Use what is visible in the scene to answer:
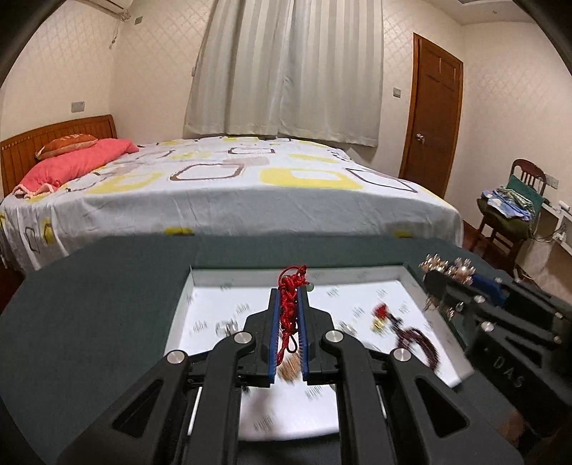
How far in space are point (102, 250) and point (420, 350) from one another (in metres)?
0.60

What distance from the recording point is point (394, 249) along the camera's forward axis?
455 millimetres

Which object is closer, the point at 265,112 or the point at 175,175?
the point at 175,175

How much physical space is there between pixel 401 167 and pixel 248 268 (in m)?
2.19

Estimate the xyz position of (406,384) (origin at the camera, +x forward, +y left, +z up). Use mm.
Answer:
(47, -34, -42)

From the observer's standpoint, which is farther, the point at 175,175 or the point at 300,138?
the point at 300,138

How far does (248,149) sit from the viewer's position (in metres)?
1.03

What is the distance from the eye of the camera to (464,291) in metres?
0.10

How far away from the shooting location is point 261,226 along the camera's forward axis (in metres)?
0.48

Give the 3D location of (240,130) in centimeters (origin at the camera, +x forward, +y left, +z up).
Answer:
(156.3, 38.5, 88.0)

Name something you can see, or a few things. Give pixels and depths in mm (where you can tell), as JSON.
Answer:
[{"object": "white tray", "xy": [358, 275], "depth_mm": 312}, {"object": "red knotted cord", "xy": [290, 304]}]

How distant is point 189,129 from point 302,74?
1.03 m

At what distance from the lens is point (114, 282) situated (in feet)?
0.91

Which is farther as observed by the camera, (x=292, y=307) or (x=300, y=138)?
(x=300, y=138)

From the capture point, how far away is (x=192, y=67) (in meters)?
1.28

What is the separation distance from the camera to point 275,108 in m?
1.51

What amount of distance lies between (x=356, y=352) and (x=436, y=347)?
24.3 centimetres

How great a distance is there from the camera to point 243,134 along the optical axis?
1.59 m
